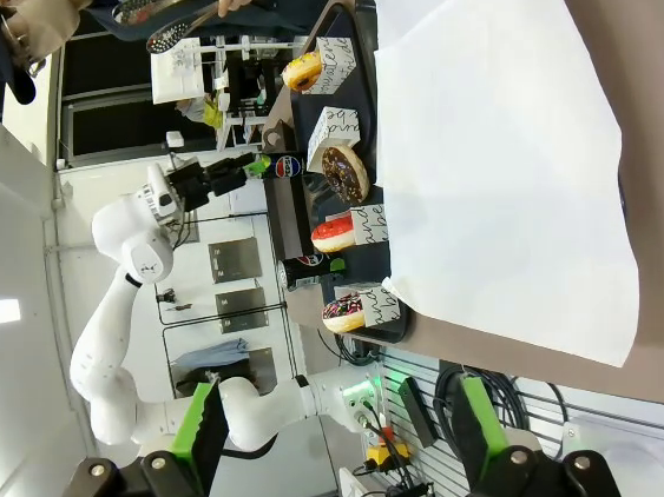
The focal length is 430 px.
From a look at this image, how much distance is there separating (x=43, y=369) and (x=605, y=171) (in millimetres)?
2869

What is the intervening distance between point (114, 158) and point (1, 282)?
1591 millimetres

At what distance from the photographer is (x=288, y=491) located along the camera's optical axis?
2890 mm

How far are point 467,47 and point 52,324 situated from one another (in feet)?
9.63

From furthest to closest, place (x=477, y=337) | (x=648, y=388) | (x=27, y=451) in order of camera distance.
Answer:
(x=27, y=451) > (x=477, y=337) > (x=648, y=388)

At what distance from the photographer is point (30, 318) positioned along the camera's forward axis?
2115 millimetres

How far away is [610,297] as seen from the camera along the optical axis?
0.802 ft

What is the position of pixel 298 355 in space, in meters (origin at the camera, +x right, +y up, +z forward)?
(-0.262, -0.848, 3.319)

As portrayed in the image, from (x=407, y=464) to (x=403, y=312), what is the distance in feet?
1.87

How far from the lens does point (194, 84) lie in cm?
213.9

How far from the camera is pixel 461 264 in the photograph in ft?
1.35

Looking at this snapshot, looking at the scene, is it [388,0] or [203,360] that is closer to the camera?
[388,0]

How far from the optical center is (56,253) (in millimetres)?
2610

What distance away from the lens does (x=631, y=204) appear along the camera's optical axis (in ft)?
0.81

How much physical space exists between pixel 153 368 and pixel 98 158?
1.75 meters

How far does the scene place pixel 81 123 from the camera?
306.4 centimetres

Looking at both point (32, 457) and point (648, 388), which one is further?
point (32, 457)

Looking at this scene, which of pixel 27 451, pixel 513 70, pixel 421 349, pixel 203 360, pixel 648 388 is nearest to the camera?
pixel 648 388

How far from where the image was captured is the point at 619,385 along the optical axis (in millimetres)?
264

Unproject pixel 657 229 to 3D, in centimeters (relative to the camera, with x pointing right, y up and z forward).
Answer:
(21.8, 1.5, 22.8)

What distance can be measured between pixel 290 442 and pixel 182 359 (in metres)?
1.03

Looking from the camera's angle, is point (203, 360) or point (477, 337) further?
point (203, 360)

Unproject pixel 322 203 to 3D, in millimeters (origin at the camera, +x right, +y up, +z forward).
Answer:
(-18, 88, 828)
